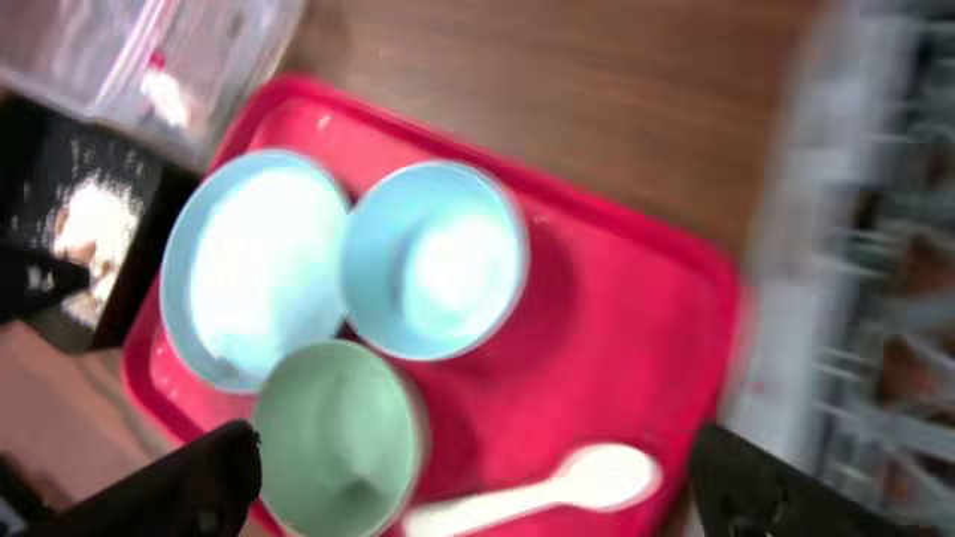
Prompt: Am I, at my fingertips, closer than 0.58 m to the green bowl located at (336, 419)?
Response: Yep

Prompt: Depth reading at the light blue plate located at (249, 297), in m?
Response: Roughly 0.386 m

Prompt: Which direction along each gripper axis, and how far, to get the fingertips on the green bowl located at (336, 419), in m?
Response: Left 0.098 m / down 0.169 m / forward 0.194 m

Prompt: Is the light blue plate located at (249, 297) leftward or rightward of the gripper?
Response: Left

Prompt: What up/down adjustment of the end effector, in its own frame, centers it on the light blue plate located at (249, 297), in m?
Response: Down 0.111 m

